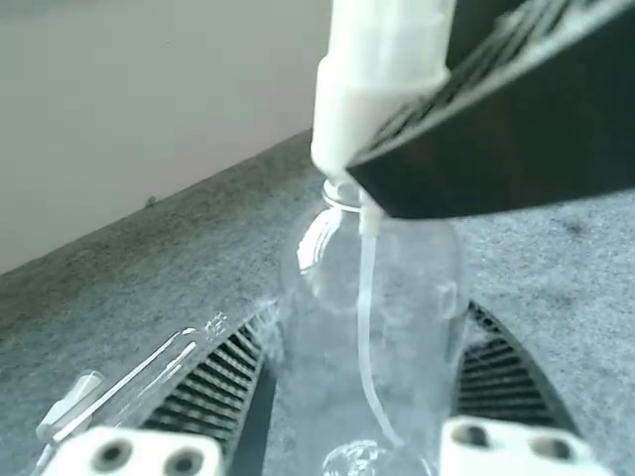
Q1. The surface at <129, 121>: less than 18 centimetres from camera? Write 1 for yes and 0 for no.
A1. 0

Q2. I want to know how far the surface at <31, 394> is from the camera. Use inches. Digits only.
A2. 11.3

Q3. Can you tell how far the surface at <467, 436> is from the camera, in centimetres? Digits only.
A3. 7.5

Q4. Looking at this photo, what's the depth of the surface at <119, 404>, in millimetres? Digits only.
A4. 270

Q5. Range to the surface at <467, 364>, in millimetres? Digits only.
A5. 95

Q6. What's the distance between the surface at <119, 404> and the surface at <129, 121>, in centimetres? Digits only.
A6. 29.2

